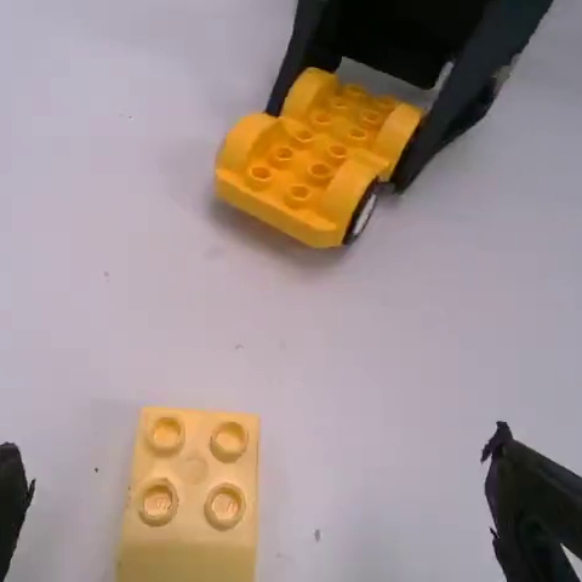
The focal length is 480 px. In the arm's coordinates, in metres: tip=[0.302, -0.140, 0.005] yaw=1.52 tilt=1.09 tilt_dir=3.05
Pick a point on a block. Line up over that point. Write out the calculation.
Block: pixel (187, 561)
Spot straight below the gripper: (250, 498)
Error right in the picture: about -0.014 m
Error up in the picture: about -0.014 m
Picture right, in the arm's axes = (cos(yaw), sin(yaw)) = (cos(1.52), sin(1.52)) = (0.051, 0.999)
Picture up, in the arm's axes = (-sin(yaw), cos(yaw)) = (-0.999, 0.051)
Move = error right * picture right + error up * picture up = -0.014 * (0.051, 0.999) + (-0.014) * (-0.999, 0.051) = (0.013, -0.015) m
Goal = tip + move = (0.302, -0.140) + (0.013, -0.015) = (0.315, -0.155) m
Length of the move = sqrt(0.013^2 + (-0.015)^2) = 0.01985 m
Already lined up (within 0.02 m)? 0.01985 < 0.02, so yes
